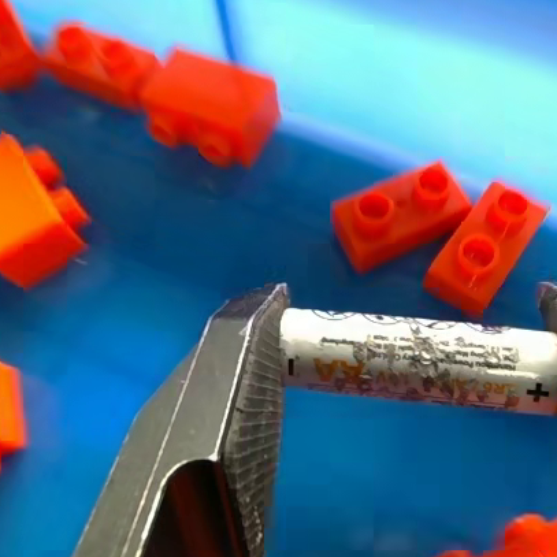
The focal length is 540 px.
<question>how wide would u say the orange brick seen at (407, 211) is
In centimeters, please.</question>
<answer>Probably around 1.9cm.</answer>
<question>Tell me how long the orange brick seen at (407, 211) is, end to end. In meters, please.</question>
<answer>It comes to about 0.033m.</answer>
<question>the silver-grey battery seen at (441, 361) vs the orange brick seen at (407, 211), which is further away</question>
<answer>That would be the orange brick.</answer>
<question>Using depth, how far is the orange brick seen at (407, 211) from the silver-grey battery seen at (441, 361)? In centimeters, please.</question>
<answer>Roughly 5.6cm in a straight line.</answer>
